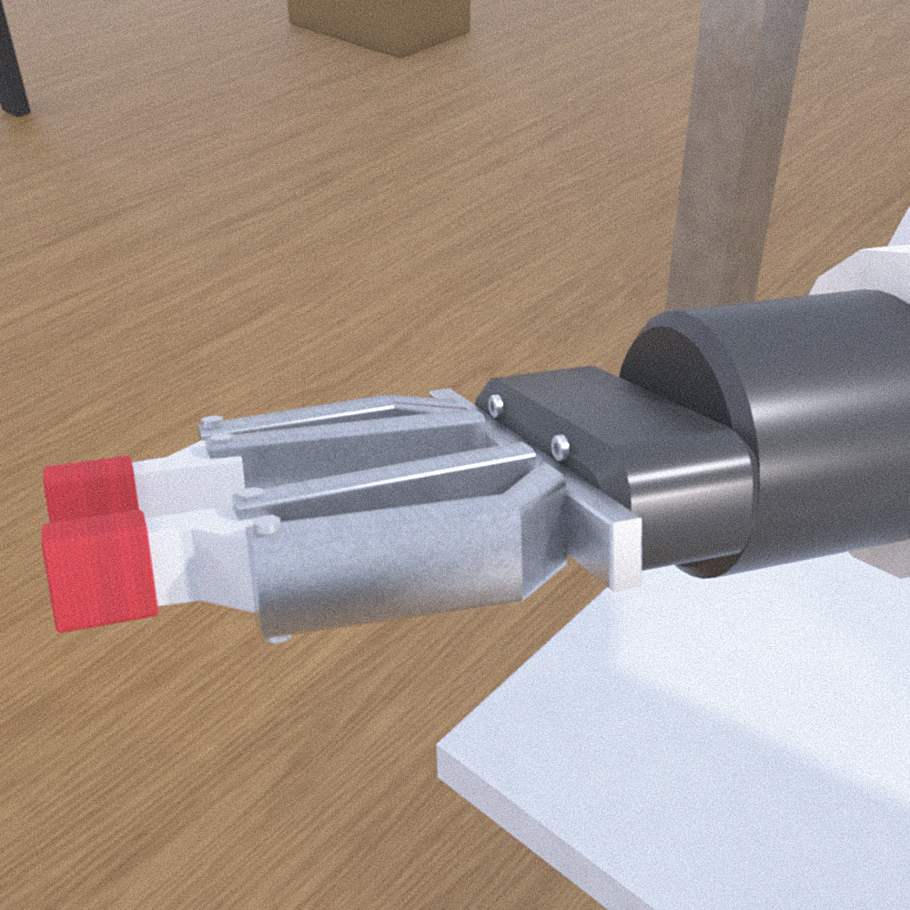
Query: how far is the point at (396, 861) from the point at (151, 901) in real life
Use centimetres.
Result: ~25.2 centimeters
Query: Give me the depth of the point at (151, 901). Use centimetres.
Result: ~112.9 centimeters
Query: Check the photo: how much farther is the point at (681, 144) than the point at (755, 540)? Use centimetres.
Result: ~232.3 centimeters
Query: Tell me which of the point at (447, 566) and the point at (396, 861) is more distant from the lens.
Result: the point at (396, 861)
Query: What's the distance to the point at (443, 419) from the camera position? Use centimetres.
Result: ~23.3 centimeters
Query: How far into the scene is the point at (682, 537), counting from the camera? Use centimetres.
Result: ~20.2 centimeters
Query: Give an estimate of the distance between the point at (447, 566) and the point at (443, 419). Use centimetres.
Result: ~5.6 centimeters
